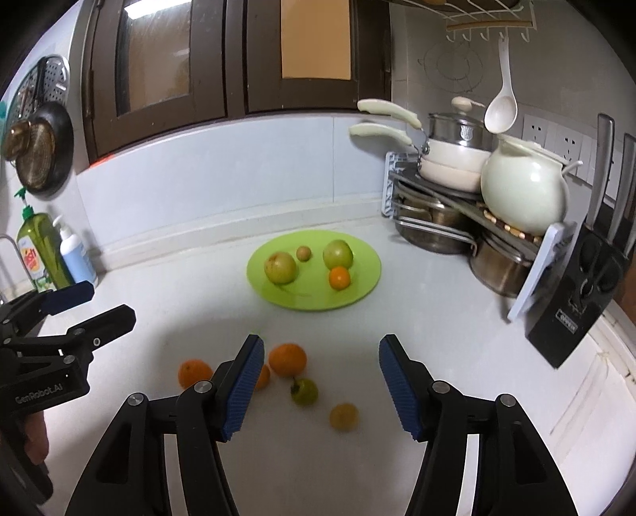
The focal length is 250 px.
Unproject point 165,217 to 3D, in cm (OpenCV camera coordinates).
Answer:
(-33.1, -11.6, 43.2)

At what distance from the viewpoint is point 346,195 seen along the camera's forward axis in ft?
1.797

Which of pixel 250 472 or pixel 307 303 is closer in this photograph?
pixel 250 472

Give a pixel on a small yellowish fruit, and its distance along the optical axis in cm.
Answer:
[344,417], 19.4 cm

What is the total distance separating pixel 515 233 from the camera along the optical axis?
0.860 feet

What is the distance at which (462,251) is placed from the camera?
44.3 cm

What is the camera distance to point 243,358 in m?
0.092

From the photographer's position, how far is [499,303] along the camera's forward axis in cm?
33.2

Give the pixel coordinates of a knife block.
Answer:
(576,302)

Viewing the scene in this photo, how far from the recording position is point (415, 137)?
0.497m

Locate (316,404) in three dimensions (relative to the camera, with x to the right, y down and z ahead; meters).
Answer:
(-0.006, 0.136, 0.226)

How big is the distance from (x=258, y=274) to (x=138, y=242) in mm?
318

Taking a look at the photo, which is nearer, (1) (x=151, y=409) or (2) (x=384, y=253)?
(1) (x=151, y=409)

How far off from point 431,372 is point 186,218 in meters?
0.517

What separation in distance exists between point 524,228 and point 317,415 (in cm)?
35.6

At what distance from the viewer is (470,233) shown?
395 millimetres

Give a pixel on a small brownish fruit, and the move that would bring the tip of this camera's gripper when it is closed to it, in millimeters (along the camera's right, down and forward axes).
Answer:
[303, 253], offset (-33, -69, 284)

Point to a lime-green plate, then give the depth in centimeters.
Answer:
[358,292], 34.1 centimeters

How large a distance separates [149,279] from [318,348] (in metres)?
0.361

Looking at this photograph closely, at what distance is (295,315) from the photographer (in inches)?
12.93

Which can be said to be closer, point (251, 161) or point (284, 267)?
point (284, 267)
